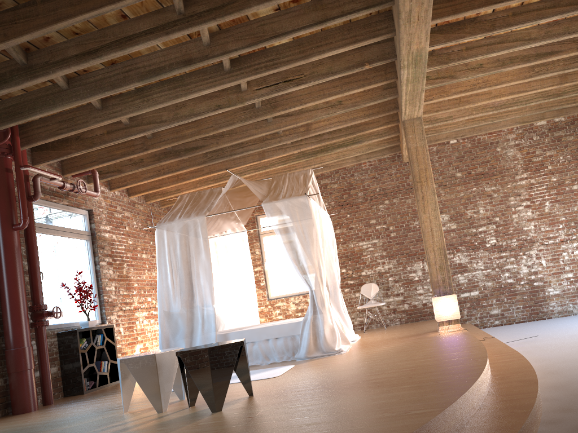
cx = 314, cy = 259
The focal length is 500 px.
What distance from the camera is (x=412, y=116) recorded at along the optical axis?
7221 mm

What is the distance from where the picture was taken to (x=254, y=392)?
14.4 ft

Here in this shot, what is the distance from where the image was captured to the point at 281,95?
668cm

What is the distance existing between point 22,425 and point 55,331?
2093 millimetres

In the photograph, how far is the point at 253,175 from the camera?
385 inches

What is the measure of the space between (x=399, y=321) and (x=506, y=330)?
78.7 inches

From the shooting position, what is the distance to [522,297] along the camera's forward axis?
30.7ft

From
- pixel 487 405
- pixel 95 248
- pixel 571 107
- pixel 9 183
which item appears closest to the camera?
pixel 487 405

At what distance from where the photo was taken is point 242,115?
6767mm

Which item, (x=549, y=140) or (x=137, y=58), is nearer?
(x=137, y=58)

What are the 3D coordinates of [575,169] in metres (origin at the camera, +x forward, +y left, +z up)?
(9.30, -4.88, 1.68)

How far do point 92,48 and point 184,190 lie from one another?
4875 millimetres

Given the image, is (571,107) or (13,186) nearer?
(13,186)

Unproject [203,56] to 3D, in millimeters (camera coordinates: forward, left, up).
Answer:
(5005, 1118, 2042)

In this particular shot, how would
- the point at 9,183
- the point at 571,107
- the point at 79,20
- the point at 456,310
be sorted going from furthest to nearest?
the point at 571,107
the point at 456,310
the point at 9,183
the point at 79,20

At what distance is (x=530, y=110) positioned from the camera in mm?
8889

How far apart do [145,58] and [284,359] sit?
385cm

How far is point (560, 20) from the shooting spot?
239 inches

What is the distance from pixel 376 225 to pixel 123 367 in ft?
21.0

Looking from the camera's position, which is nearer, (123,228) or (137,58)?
(137,58)

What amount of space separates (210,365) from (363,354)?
248 centimetres

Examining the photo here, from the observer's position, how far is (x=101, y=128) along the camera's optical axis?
21.3ft

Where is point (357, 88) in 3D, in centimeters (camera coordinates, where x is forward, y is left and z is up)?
(649, -55, 224)
